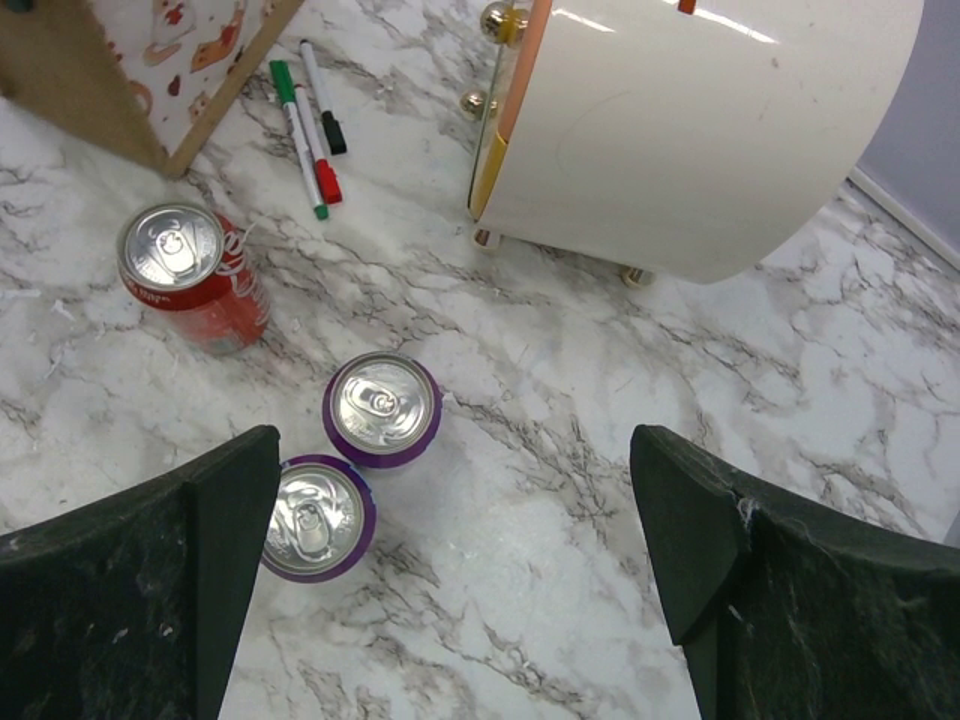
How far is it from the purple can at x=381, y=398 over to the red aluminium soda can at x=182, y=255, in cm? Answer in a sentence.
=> The distance from the purple can at x=381, y=398 to the red aluminium soda can at x=182, y=255 is 13.1 centimetres.
